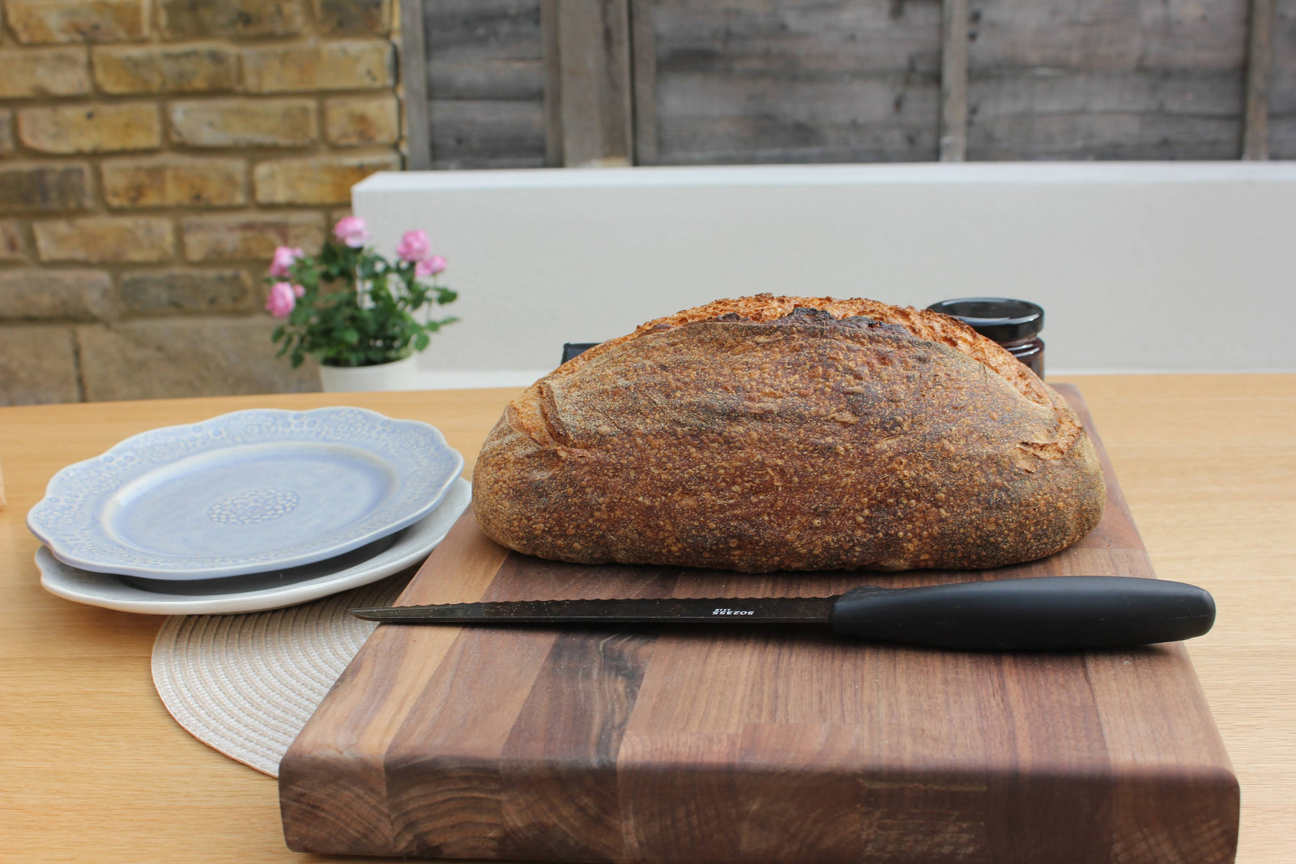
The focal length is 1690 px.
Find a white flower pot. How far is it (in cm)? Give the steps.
Location: (371, 377)
Edge pixels: (321, 381), (416, 373)
Size in the image = √((416 − 321)² + (381 − 373)²) = 95 px
Real size ≈ 9.5 cm
Depth = focal length × real size / size in the image = 1690 × 9.5 / 95 = 169.0 cm
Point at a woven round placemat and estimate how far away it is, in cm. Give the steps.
Location: (259, 669)
Edge pixels: (172, 712), (410, 576)
Size in the image = √((410 − 172)² + (712 − 576)²) = 274 px
Real size ≈ 11.4 cm
Depth = focal length × real size / size in the image = 1690 × 11.4 / 274 = 70.3 cm
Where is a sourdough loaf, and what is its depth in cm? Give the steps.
Location: (790, 444)
Edge pixels: (483, 449), (1090, 444)
Size in the image = √((1090 − 483)² + (449 − 444)²) = 607 px
Real size ≈ 25.2 cm
Depth = focal length × real size / size in the image = 1690 × 25.2 / 607 = 70.2 cm
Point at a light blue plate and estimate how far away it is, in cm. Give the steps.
Location: (245, 494)
Edge pixels: (27, 525), (463, 459)
Size in the image = √((463 − 27)² + (525 − 459)²) = 441 px
Real size ≈ 21.3 cm
Depth = focal length × real size / size in the image = 1690 × 21.3 / 441 = 81.6 cm
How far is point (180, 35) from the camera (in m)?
2.00
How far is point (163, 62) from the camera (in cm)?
201.4
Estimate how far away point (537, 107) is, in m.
2.09
